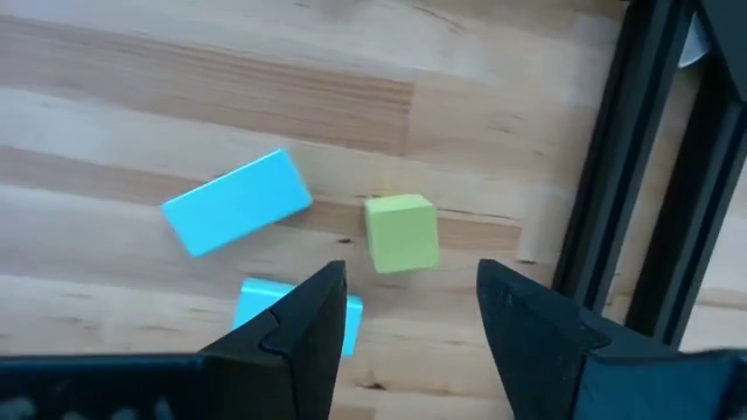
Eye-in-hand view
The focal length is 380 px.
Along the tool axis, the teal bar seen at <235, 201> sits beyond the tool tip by 69 mm.
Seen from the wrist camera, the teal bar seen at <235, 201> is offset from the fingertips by 78 mm to the left.
